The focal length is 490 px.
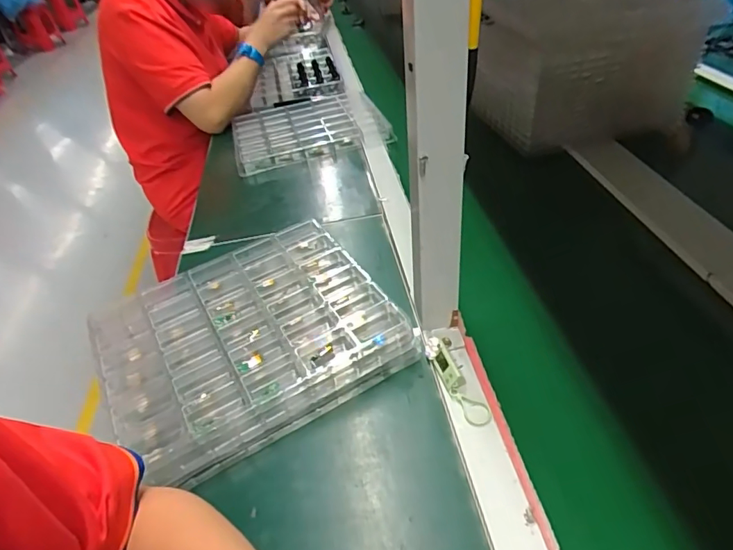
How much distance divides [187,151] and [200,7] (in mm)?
316

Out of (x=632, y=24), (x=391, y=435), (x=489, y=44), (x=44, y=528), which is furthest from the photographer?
(x=489, y=44)

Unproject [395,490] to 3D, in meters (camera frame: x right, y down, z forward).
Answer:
(0.024, 0.180, 0.407)

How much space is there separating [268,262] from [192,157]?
2.003 feet

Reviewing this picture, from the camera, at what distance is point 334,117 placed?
3.132 ft

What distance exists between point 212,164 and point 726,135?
98.7 centimetres

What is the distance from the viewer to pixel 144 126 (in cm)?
105.7

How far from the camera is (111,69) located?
0.982m

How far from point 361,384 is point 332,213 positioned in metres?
0.328

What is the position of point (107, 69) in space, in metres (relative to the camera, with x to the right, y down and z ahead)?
(-0.534, -0.423, 1.003)

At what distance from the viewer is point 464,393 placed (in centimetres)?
47.6

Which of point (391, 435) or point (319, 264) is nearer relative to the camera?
point (391, 435)

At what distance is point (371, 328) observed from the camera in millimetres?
518

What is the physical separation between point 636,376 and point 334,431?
0.426 metres

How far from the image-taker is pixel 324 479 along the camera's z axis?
42.1 cm

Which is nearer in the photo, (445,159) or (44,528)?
(44,528)

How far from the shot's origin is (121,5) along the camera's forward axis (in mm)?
935

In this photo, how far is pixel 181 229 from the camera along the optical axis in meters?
1.215

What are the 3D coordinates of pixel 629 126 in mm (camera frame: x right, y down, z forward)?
(460, -259, 851)

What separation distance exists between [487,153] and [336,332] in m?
0.499

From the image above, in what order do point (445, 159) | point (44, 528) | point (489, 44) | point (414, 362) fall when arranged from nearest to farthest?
1. point (44, 528)
2. point (445, 159)
3. point (414, 362)
4. point (489, 44)

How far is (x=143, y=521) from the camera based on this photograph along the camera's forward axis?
32.5 centimetres
